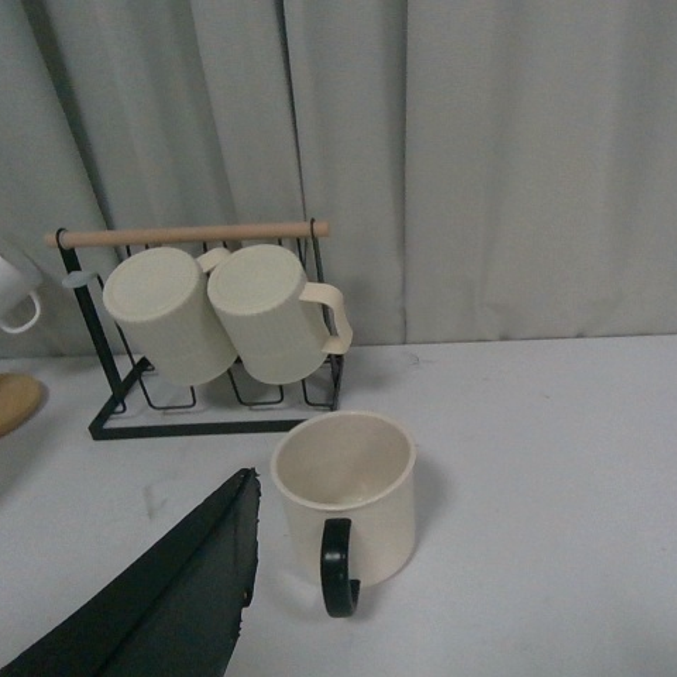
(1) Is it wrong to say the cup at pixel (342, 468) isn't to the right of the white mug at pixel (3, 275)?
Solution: yes
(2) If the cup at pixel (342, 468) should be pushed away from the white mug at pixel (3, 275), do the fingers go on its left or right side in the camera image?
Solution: left
